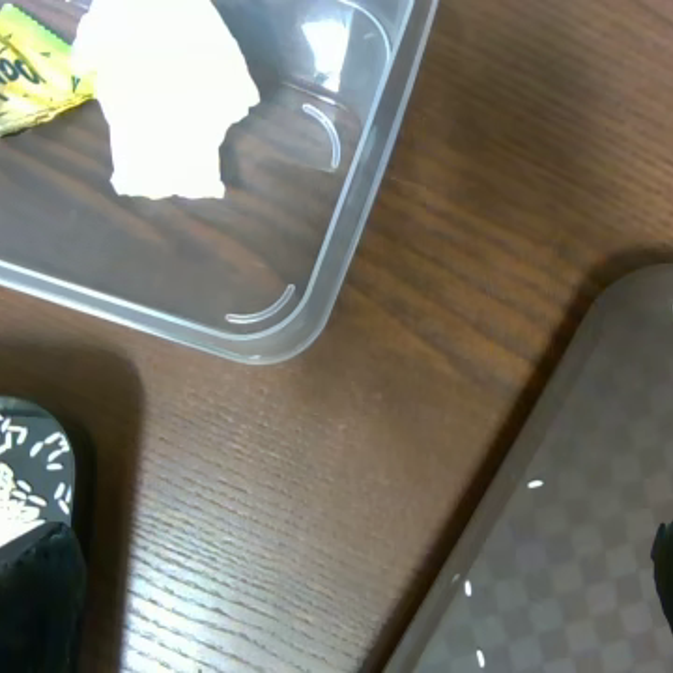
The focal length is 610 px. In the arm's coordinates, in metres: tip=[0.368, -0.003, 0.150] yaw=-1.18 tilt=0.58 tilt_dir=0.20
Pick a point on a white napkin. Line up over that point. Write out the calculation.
White napkin: at (156, 49)
Going straight down, the gripper lands at: (320, 461)
Offset right in the picture ≈ -0.065 m
Offset up in the picture ≈ 0.152 m
Picture right, in the arm's axes = (cos(yaw), sin(yaw)) = (cos(-1.18), sin(-1.18)) = (0.381, -0.925)
Picture up, in the arm's axes = (-sin(yaw), cos(yaw)) = (0.925, 0.381)
Move = offset right × picture right + offset up × picture up = -0.065 × (0.381, -0.925) + 0.152 × (0.925, 0.381) = (0.116, 0.118) m
Goal = tip + move = (0.368, -0.003) + (0.116, 0.118) = (0.484, 0.115) m
Distance to move = √(0.116² + 0.118²) = 0.165 m
Lined up already (within 0.02 m)? 0.165 ≥ 0.02, so no
